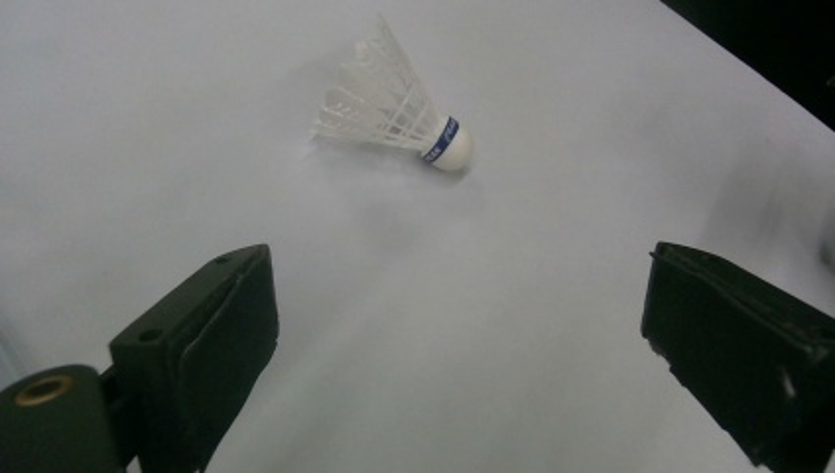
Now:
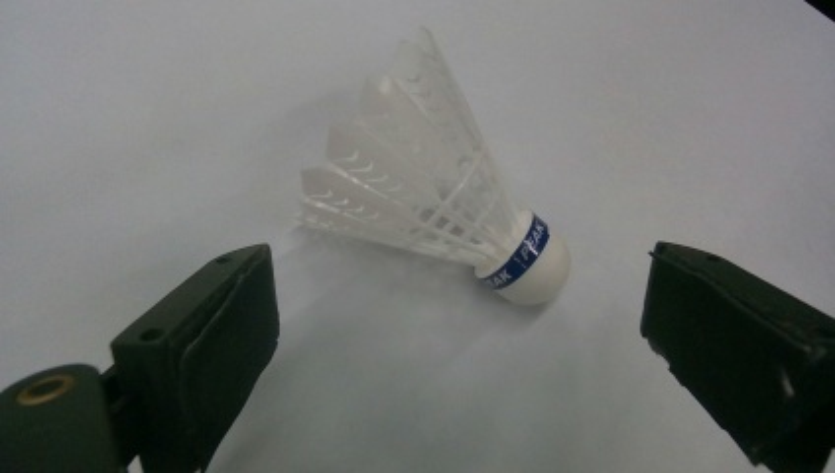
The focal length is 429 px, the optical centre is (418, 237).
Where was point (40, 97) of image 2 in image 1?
[130, 72]
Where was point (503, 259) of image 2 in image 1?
[435, 140]
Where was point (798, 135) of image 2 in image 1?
[621, 69]
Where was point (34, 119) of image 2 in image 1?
[131, 86]
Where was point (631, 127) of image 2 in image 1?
[511, 69]
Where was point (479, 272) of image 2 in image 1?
[423, 152]
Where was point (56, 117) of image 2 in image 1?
[144, 84]
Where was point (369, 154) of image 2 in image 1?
[358, 81]
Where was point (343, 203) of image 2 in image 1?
[346, 111]
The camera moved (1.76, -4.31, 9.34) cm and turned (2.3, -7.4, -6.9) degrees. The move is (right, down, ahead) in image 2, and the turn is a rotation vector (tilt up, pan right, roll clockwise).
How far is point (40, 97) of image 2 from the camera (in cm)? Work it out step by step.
Same point in image 1: (130, 72)
Lens distortion: small
Without the rotation = (130, 72) rotated by (-2.3, 7.4, 6.9) degrees = (226, 75)
Shift in x = 226 - 40 = 186 px
Pixels from centre = 226 - 418 = -192 px
Depth = (focal length * move right - pixels from centre * move ahead) / shift = (429 * 1.76 - (-192) * 9.34) / 186 = (755.04 - (-1793.28)) / 186 = 2548.32 / 186 = 13.7 cm
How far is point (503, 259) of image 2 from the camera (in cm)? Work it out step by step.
Same point in image 1: (435, 140)
Lens distortion: small
Without the rotation = (435, 140) rotated by (-2.3, 7.4, 6.9) degrees = (501, 163)
Shift in y = 163 - 259 = -96 px
Pixels from centre = 163 - 237 = -74 px
Depth = (focal length * move down - pixels from centre * move ahead) / shift = (429 * (-4.31) - (-74) * 9.34) / (-96) = (-1848.99 - (-691.16)) / (-96) = -1157.83 / (-96) = 12.1 cm
